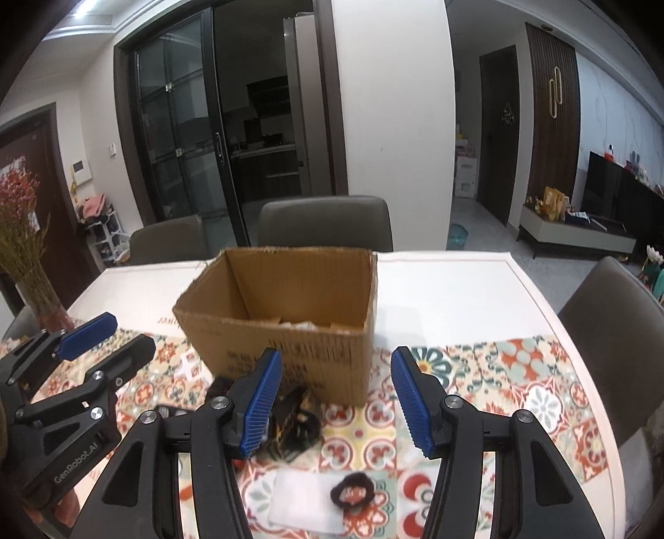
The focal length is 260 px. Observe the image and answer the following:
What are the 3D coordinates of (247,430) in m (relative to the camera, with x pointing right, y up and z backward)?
(-0.028, -0.046, -0.069)

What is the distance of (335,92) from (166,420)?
1.393m

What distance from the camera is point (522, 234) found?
2.042m

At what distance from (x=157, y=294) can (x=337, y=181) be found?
3.529 feet

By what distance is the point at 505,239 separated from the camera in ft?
7.032

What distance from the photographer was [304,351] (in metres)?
0.242

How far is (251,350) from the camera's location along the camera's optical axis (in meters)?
0.264

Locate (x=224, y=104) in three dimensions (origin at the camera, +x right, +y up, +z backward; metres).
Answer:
(-1.567, 2.550, -2.684)

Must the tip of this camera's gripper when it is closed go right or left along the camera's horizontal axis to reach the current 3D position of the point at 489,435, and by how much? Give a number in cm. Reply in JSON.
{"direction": "right", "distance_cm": 5.0}

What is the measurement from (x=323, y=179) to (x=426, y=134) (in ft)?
2.218

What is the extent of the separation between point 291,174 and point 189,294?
3231mm

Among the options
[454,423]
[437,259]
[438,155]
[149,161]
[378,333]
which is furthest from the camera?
[149,161]

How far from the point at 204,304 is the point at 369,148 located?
119.3 cm

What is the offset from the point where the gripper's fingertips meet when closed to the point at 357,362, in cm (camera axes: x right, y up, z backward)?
(2.0, -3.8, -11.0)

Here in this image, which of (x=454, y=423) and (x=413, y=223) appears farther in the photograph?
(x=413, y=223)

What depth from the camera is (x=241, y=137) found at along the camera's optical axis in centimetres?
310.6

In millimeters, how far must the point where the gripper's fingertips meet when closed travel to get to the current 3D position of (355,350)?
102

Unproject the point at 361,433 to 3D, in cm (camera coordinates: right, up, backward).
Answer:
(3.1, -18.3, -27.9)

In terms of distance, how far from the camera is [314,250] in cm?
34.4

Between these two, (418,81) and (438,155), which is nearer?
(418,81)

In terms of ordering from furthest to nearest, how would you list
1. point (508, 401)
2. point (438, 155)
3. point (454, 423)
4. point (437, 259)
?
point (438, 155)
point (437, 259)
point (508, 401)
point (454, 423)

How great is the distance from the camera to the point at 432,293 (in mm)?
484

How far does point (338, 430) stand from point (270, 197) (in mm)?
3484

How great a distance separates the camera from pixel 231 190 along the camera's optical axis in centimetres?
146.4

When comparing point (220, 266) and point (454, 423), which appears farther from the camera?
point (220, 266)

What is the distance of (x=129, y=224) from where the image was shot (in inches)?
60.29

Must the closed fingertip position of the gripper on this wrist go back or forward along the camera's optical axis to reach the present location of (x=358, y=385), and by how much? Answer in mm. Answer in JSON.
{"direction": "forward", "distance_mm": 138}
